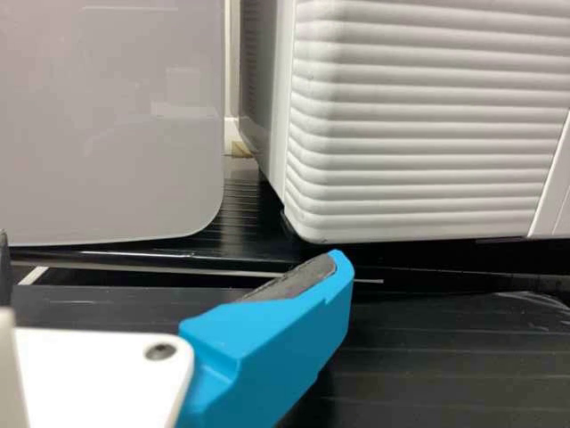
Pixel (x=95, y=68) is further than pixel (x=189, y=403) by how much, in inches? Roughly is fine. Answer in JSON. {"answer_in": 6}
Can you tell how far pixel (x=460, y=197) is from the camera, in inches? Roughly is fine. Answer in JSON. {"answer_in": 10}
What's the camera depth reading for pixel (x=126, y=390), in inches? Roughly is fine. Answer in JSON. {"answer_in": 3}
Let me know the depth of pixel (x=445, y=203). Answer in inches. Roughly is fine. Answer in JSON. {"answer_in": 10}
